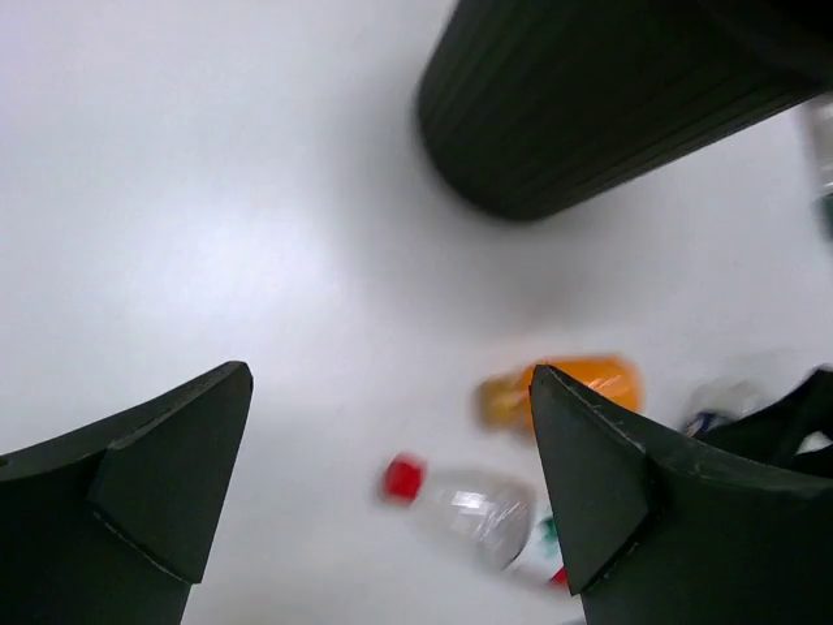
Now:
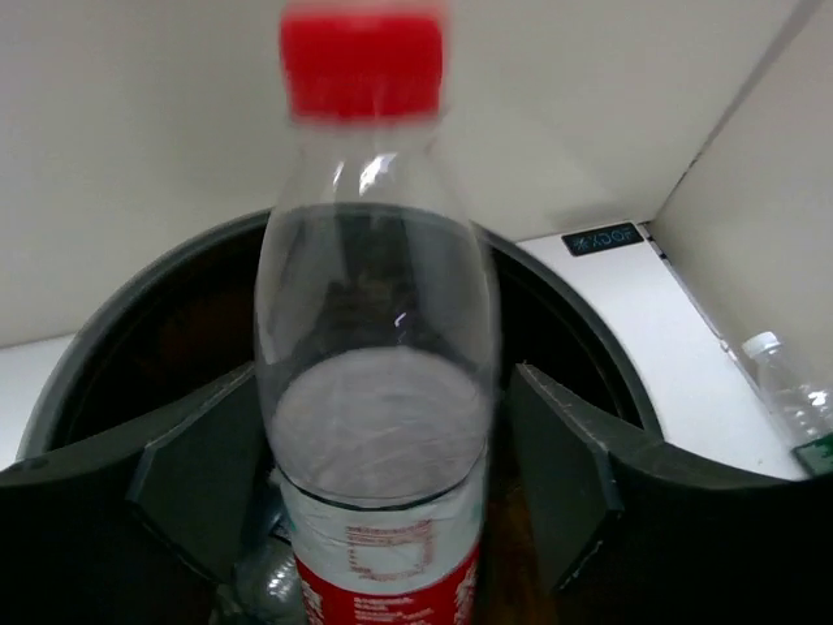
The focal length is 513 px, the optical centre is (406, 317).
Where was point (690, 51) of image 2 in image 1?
out of view
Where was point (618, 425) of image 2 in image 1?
on the gripper
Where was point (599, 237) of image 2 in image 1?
out of view
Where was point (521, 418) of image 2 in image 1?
on the gripper
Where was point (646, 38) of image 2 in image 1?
out of view
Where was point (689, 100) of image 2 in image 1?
out of view
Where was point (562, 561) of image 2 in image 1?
on the gripper
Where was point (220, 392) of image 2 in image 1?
on the gripper
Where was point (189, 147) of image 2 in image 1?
out of view
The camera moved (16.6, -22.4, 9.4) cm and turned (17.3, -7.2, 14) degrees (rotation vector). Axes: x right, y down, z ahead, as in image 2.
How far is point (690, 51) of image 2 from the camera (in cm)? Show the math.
Same point in image 1: out of view, so can't triangulate
Estimated depth ~ 48.1 cm
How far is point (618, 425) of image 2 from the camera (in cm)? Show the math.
Same point in image 1: it moves with the camera, so can't triangulate
Estimated depth ~ 9.6 cm
